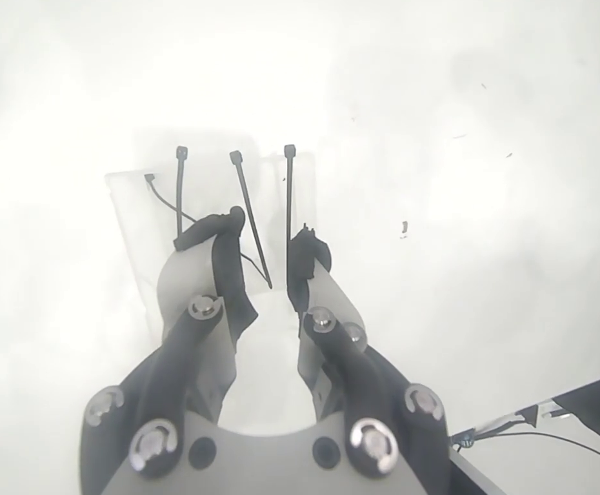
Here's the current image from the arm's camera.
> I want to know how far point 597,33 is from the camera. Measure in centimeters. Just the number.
18.3
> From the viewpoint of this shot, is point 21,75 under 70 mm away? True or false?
False
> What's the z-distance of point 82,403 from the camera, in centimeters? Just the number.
20.0
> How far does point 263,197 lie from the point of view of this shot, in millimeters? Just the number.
178
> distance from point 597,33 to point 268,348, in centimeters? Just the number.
27.8
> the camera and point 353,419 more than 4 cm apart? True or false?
True
